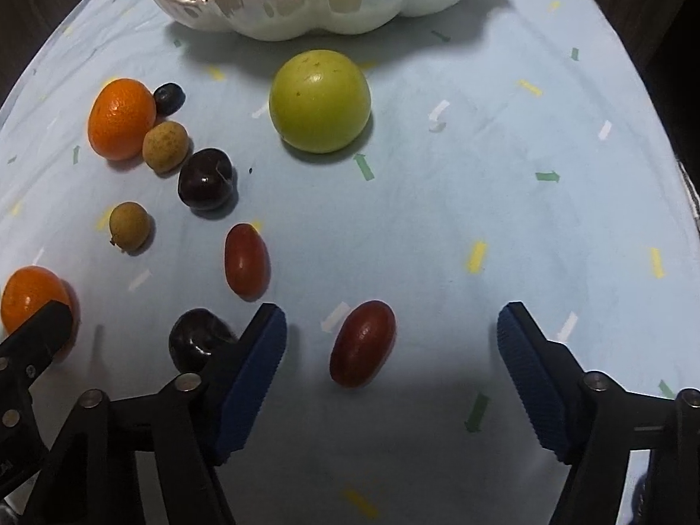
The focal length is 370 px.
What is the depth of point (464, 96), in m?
0.190
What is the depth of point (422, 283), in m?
0.145
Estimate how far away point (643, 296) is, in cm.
13.8
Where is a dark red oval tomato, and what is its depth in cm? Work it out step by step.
Pixel: (363, 343)
Endpoints: (338, 332), (388, 357)
Size in the image = √((388 − 338)² + (357 − 332)²) = 56 px
True size ≈ 2.0 cm
Distance = focal length × true size / size in the image = 370 × 2.0 / 56 = 13.2 cm
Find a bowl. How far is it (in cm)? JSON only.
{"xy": [291, 16], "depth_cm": 16.2}
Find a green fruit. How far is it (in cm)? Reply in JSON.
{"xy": [319, 101], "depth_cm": 14.5}
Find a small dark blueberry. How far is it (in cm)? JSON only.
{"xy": [168, 99], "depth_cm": 18.3}
